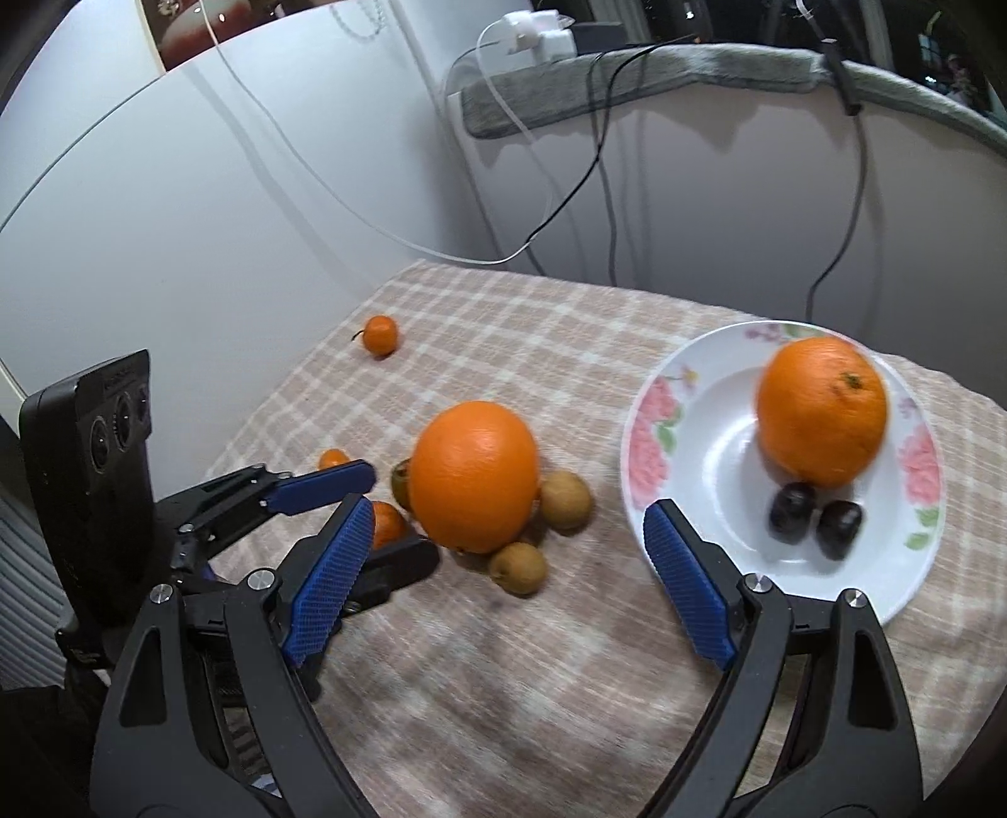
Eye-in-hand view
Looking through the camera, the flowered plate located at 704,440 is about 7 in away.
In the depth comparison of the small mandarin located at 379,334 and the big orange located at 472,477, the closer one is the big orange.
